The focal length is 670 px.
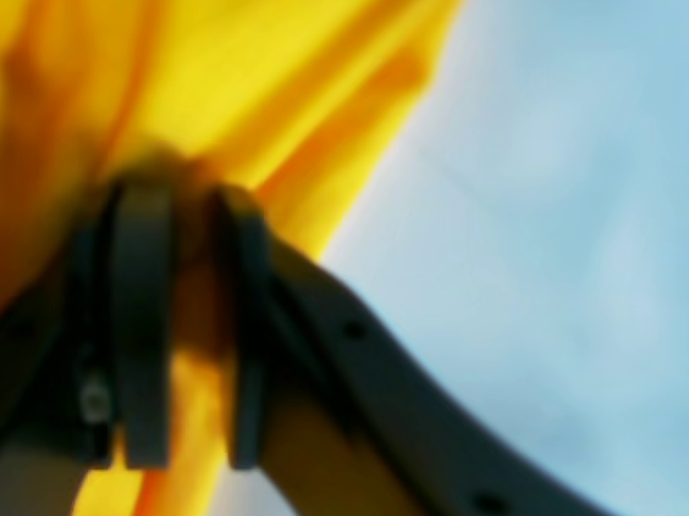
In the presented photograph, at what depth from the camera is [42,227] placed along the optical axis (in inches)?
4.12

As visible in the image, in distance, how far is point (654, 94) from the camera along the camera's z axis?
0.14 meters

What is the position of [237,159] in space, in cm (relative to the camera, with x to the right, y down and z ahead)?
(-1.8, -1.7, 11.4)

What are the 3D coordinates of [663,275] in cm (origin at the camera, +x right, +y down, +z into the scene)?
(5.7, 0.3, 14.1)

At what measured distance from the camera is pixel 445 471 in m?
0.07

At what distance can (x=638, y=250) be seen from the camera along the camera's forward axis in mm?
141

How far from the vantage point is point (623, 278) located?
0.14 m

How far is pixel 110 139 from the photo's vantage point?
0.11m

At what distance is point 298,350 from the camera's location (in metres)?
0.08

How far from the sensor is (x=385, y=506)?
0.07m

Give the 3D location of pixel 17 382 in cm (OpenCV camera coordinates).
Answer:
(-3.6, 1.4, 6.9)

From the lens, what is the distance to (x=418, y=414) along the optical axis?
0.237ft
